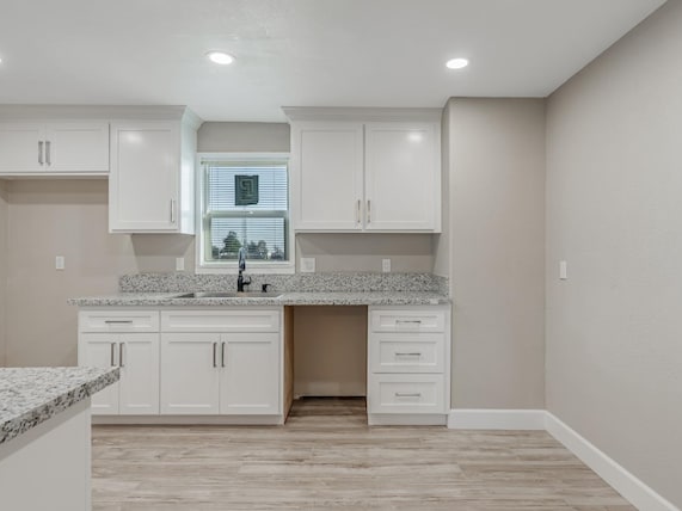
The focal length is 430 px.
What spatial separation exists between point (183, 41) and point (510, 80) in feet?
6.59

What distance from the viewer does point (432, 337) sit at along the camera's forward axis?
3052 mm

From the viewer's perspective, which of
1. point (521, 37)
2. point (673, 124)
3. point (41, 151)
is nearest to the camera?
point (673, 124)

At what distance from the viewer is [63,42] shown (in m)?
2.38

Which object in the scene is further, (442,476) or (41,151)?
(41,151)

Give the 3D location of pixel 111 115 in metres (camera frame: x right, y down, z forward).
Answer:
(-1.76, -1.08, 3.36)

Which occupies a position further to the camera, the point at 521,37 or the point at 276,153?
the point at 276,153

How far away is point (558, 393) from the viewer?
2865mm

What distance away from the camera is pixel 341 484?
2323mm

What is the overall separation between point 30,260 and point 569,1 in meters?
4.27

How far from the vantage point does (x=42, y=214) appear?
12.2 feet

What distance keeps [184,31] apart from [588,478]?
326 cm

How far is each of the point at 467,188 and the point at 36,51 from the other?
279cm

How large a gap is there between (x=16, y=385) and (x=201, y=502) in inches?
59.8

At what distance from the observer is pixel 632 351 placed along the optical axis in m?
2.12

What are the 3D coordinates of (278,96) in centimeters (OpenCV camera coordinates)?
(-45, -115, 312)

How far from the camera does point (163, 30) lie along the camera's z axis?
2.24m

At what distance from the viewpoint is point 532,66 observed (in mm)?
2570

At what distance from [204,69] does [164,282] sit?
72.3 inches

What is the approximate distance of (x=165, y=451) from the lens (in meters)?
2.73

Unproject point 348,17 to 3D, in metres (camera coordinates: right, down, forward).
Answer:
(0.04, -1.17, 2.10)

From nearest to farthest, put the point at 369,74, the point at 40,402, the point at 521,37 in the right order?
the point at 40,402, the point at 521,37, the point at 369,74

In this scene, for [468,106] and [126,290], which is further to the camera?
[126,290]
